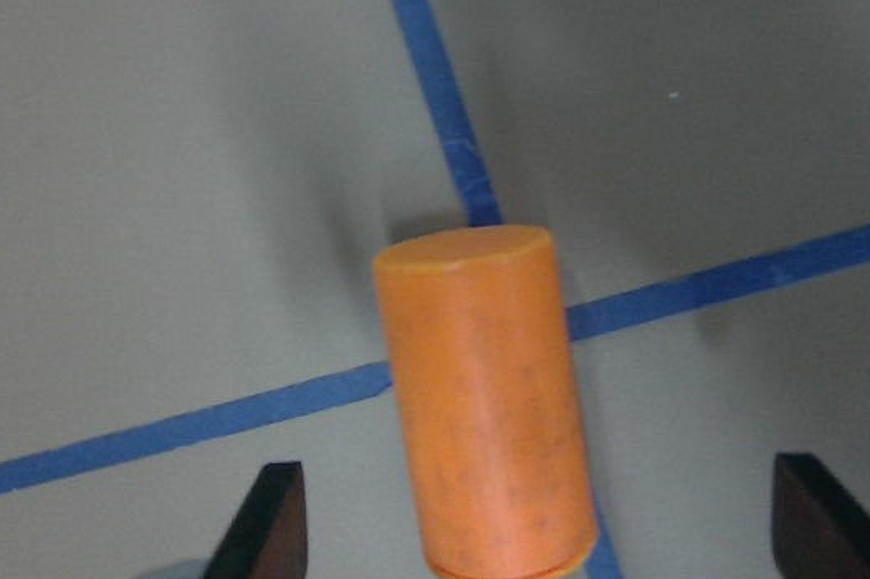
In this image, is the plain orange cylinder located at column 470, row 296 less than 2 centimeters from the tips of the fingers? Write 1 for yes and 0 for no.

0

